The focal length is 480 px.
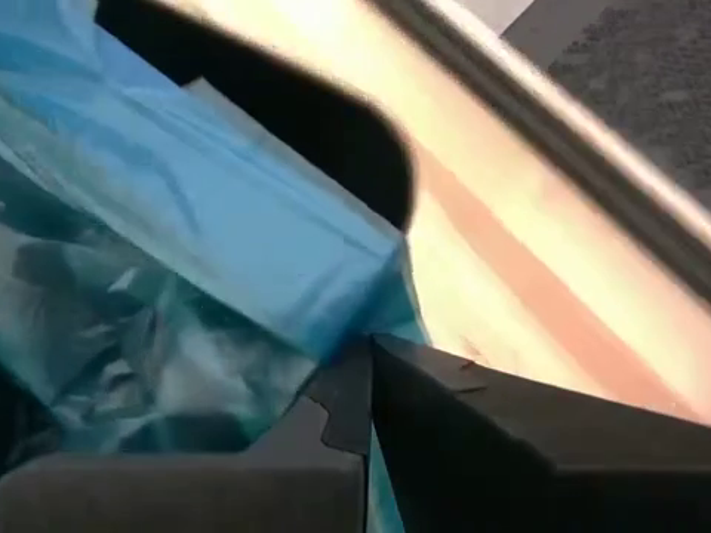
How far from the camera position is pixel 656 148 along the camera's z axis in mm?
540

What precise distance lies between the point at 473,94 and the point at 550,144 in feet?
0.213

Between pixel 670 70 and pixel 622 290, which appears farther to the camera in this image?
pixel 670 70

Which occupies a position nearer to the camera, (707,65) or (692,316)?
(692,316)

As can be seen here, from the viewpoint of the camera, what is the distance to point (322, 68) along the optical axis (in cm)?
36.1

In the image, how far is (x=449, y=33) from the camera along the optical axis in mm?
349

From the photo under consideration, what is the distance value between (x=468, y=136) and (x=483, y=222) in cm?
6.3

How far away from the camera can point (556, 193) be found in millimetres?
329

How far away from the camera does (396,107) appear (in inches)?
13.79

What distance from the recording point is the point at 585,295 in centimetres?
31.4

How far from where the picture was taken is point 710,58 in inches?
21.94

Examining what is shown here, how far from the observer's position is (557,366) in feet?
1.003

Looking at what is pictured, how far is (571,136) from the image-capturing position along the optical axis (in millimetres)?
326

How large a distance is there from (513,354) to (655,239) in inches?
4.57

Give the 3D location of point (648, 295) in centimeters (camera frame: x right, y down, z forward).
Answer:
(18.3, 1.8, 31.2)

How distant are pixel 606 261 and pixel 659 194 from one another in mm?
52

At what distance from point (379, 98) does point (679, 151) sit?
0.379 meters

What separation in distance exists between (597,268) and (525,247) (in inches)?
1.82

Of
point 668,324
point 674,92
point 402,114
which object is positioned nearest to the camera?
point 668,324

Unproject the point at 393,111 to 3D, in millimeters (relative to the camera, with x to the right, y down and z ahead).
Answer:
(27, -112, 349)

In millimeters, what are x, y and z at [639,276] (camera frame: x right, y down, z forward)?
(179, 6, 314)

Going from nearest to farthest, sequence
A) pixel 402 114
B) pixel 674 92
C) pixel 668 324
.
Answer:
pixel 668 324, pixel 402 114, pixel 674 92
